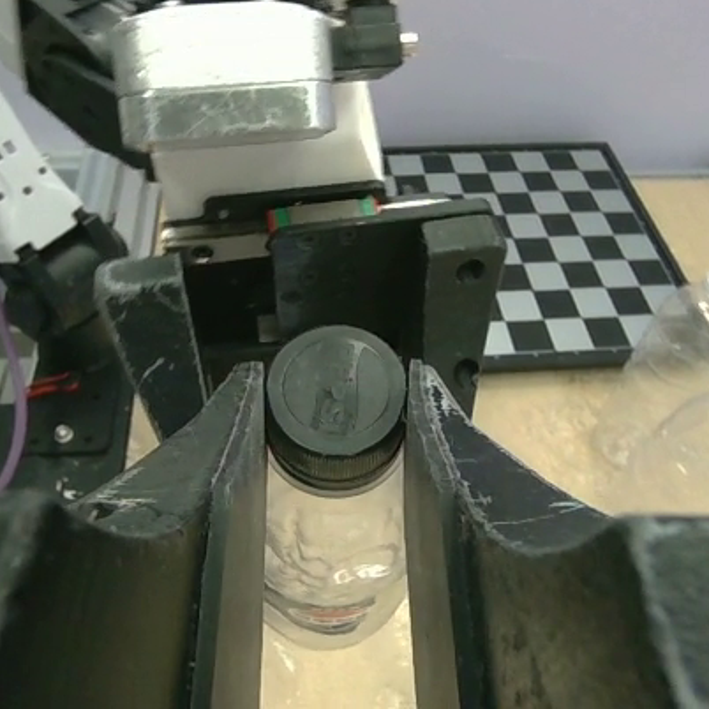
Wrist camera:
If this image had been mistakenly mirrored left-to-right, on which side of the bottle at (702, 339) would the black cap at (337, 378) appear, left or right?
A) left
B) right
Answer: B) right
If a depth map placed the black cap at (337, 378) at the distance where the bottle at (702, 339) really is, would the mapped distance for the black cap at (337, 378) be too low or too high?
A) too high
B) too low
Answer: A) too high
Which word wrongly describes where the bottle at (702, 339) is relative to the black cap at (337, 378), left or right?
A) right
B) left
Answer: B) left
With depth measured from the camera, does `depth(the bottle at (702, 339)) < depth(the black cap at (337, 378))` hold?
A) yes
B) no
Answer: B) no
